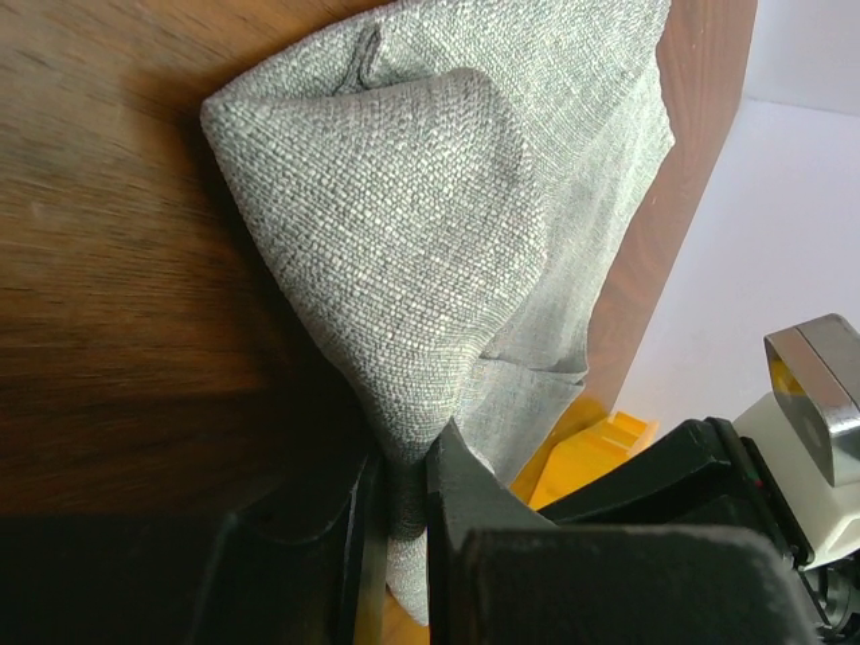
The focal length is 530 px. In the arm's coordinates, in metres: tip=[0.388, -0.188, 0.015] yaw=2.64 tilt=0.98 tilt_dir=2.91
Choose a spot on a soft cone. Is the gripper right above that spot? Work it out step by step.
Soft cone: pixel (445, 227)
Where the gripper would land: (387, 401)
Error right in the picture ~ -0.012 m (measured in the arm's xy plane; from this camera angle, the point appears right of the landing spot)
Error up in the picture ~ 0.066 m
Picture right, in the arm's axes = (cos(yaw), sin(yaw)) = (cos(2.64), sin(2.64)) = (-0.877, 0.481)
Picture up, in the arm's axes = (-sin(yaw), cos(yaw)) = (-0.481, -0.877)
Move = error right * picture right + error up * picture up = -0.012 * (-0.877, 0.481) + 0.066 * (-0.481, -0.877) = (-0.021, -0.064) m
New position = tip + move = (0.388, -0.188) + (-0.021, -0.064) = (0.367, -0.252) m
Length of the move = sqrt((-0.021)**2 + (-0.064)**2) = 0.067 m
Lined up (within 0.02 m)? 0.067 >= 0.02, so no
